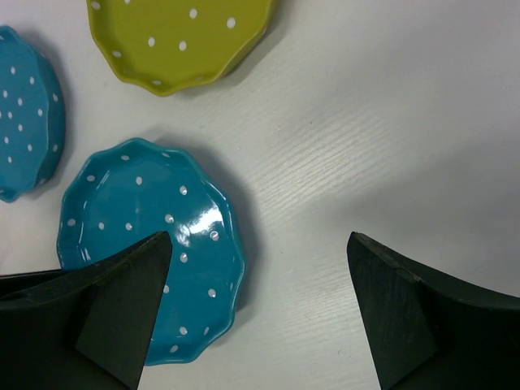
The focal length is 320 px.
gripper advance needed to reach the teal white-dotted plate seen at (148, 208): 9.9 cm.
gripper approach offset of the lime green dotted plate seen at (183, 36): 18.4 cm.
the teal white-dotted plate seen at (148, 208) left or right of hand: Left.
